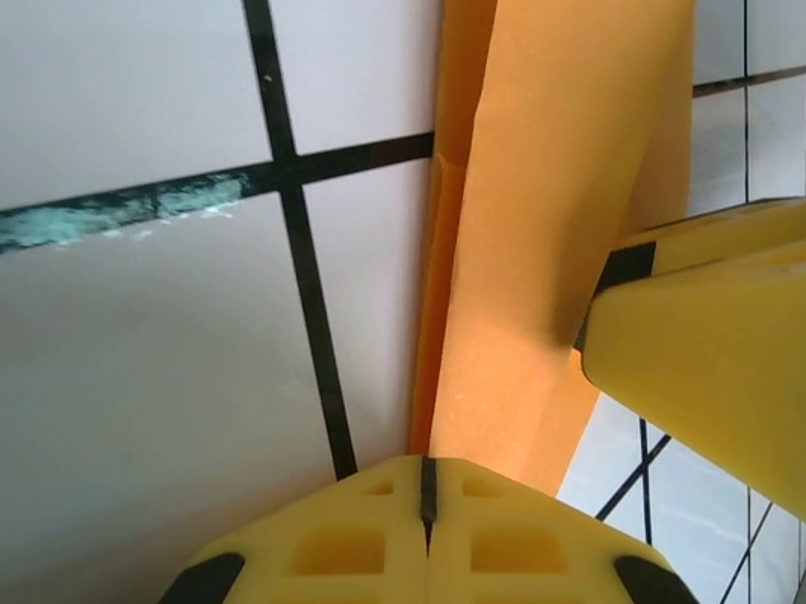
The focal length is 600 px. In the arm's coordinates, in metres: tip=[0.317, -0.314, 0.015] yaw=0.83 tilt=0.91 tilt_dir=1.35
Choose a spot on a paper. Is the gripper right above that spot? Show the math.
Paper: pixel (575, 130)
Going straight down, the gripper lands at: (401, 477)
Error right in the picture ≈ 0.026 m
Error up in the picture ≈ 0.058 m
Picture right, in the arm's axes = (cos(yaw), sin(yaw)) = (cos(0.83), sin(0.83)) = (0.675, 0.738)
Picture up, in the arm's axes = (-sin(yaw), cos(yaw)) = (-0.738, 0.675)
Move = error right · picture right + error up · picture up = 0.026 · (0.675, 0.738) + 0.058 · (-0.738, 0.675) = (-0.025, 0.058) m
New position = tip + move = (0.317, -0.314) + (-0.025, 0.058) = (0.292, -0.256) m
Distance to move = √((-0.025)² + 0.058²) = 0.063 m
Lined up (within 0.02 m)? 0.063 ≥ 0.02, so no
